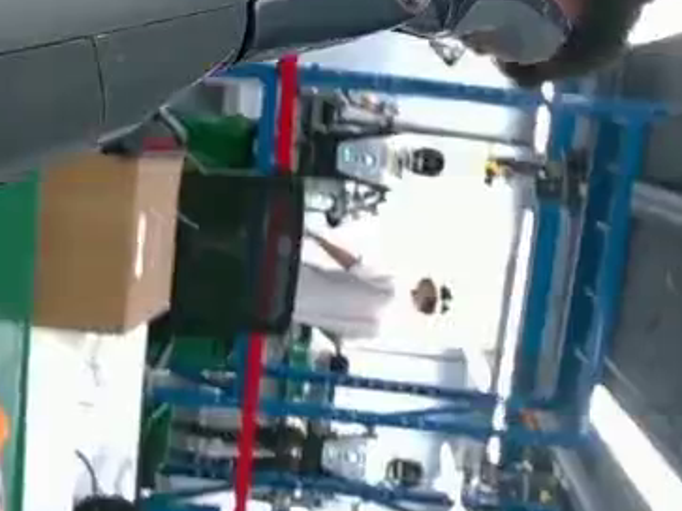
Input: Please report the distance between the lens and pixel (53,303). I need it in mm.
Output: 974 mm
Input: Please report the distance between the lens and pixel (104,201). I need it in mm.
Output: 964 mm
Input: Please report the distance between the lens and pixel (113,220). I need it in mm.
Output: 967 mm
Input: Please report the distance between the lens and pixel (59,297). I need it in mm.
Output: 974 mm
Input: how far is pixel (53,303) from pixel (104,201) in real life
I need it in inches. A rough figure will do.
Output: 5 in
